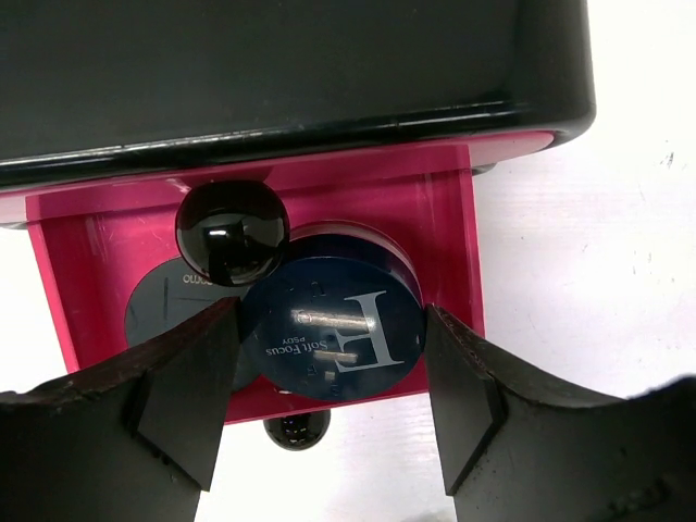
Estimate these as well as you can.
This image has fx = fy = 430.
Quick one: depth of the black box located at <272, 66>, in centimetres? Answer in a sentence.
Along the camera's viewing axis, the black box located at <272, 66> is 8.4 cm out.
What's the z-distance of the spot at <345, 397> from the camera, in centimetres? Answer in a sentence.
From where the picture was taken, the spot at <345, 397> is about 14.7 cm away.
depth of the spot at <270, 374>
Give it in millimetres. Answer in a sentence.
The distance from the camera to the spot at <270, 374> is 145 mm.
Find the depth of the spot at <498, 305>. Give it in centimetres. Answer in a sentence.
The spot at <498, 305> lies at roughly 27.9 cm from the camera.
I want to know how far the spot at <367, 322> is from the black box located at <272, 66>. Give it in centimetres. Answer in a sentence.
The distance of the spot at <367, 322> from the black box located at <272, 66> is about 7.9 cm.
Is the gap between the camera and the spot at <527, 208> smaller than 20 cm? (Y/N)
N
